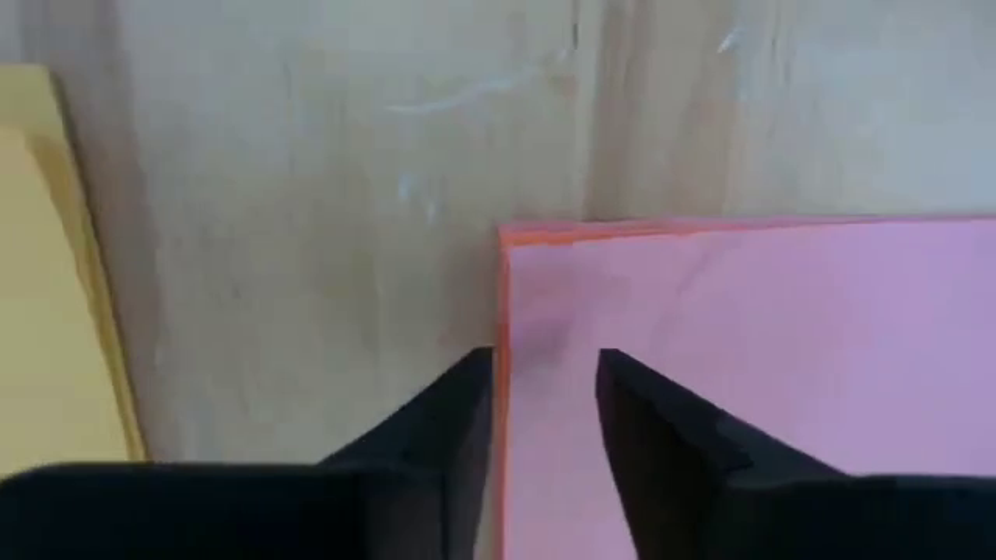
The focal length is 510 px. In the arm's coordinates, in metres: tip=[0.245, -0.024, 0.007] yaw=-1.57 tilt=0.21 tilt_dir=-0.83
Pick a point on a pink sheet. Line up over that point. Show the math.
Pink sheet: pixel (817, 324)
Where the gripper would land: (534, 352)
Offset right in the image ≈ 0.080 m
Offset up in the image ≈ 0.002 m
Image right, in the arm's axes = (cos(yaw), sin(yaw)) = (cos(-1.57), sin(-1.57)) = (0.001, -1.000)
Image up, in the arm's axes = (-sin(yaw), cos(yaw)) = (1.000, 0.001)
Move = offset right × image right + offset up × image up = 0.080 × (0.001, -1.000) + 0.002 × (1.000, 0.001) = (0.002, -0.080) m
Target = tip + move = (0.245, -0.024) + (0.002, -0.080) = (0.247, -0.104) m
Length of the move = √(0.002² + (-0.080)²) = 0.080 m
Lined up before the move (within 0.02 m)? 0.080 ≥ 0.02, so no
